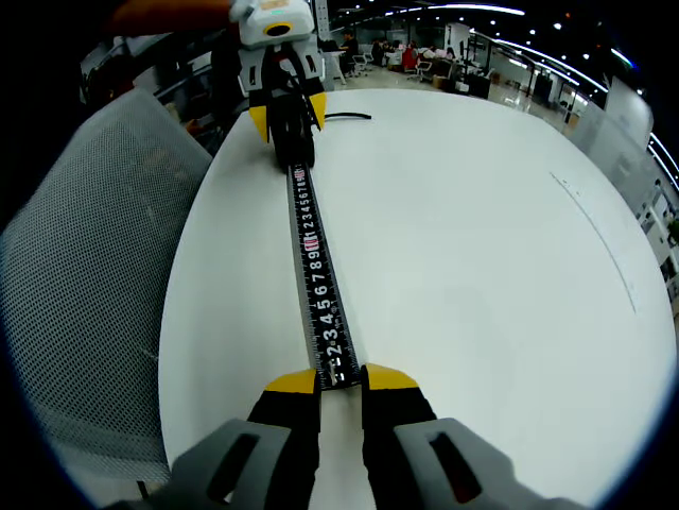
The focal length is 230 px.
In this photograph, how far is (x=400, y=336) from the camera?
137mm

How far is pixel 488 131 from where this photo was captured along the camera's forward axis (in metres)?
0.328

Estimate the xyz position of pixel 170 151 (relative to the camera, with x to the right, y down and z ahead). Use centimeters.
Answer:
(-25.8, -16.7, 22.9)

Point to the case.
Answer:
(289, 126)

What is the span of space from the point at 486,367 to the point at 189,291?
0.242 meters

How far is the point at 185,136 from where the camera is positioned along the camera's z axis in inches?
9.91

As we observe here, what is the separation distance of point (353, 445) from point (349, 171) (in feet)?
0.827

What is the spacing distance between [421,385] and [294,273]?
0.120 meters

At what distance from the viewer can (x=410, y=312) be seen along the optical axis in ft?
0.476

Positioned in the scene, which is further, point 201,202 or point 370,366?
point 201,202

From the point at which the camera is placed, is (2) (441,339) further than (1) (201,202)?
No

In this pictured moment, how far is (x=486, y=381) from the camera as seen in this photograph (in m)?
0.111

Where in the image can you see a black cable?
[366, 116]

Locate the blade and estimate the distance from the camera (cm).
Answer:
[315,276], 15.2 cm

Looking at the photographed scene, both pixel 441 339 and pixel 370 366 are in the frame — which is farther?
pixel 441 339

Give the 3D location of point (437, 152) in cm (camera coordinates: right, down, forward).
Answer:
(13.1, -15.3, 26.2)

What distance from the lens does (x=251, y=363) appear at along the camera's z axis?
13.0 centimetres

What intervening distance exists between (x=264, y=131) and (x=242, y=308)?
20.3 centimetres

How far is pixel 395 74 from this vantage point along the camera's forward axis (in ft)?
11.567

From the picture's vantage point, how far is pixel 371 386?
3.44 inches
